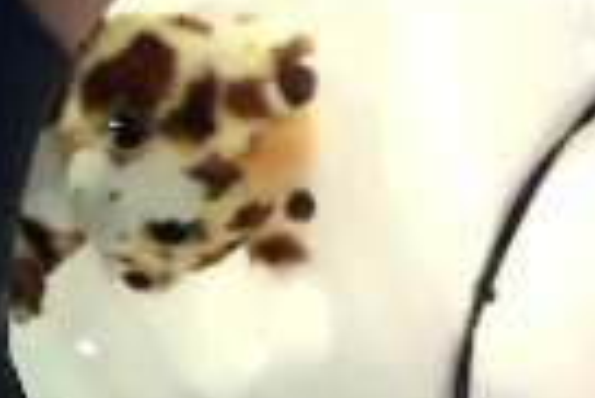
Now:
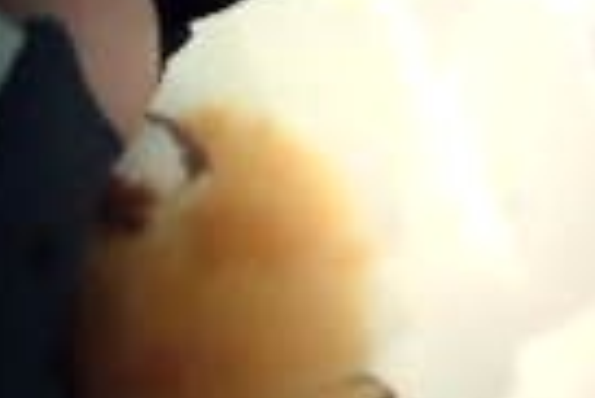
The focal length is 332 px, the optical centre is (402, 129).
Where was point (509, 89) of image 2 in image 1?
[367, 69]
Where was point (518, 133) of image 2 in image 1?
[370, 93]
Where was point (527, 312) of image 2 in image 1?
[375, 192]
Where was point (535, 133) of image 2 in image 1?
[380, 93]
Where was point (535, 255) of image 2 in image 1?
[378, 160]
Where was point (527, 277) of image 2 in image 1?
[374, 171]
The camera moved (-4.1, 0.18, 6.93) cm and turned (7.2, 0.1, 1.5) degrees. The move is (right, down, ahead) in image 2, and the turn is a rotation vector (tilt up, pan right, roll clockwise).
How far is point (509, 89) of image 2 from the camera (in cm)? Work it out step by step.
In image 1: (367, 69)
Lens distortion: small
Without the rotation = (367, 69) rotated by (-7.2, -0.1, -1.5) degrees = (366, 112)
Disparity in x = 366 − 509 = -143 px
Pixels from centre = 366 − 402 = -36 px
Depth = (focal length × move right − pixels from centre × move ahead) ÷ disparity = (332 × (-4.1) − (-36) × 6.93) ÷ (-143) = (-1361.2 − (-249.48)) ÷ (-143) = -1111.72 ÷ (-143) = 7.8 cm
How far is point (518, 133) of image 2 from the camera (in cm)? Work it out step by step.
In image 1: (370, 93)
Lens distortion: small
Without the rotation = (370, 93) rotated by (-7.2, -0.1, -1.5) degrees = (369, 136)
Disparity in x = 369 − 518 = -149 px
Pixels from centre = 369 − 402 = -33 px
Depth = (focal length × move right − pixels from centre × move ahead) ÷ disparity = (332 × (-4.1) − (-33) × 6.93) ÷ (-149) = (-1361.2 − (-228.69)) ÷ (-149) = -1132.51 ÷ (-149) = 7.6 cm
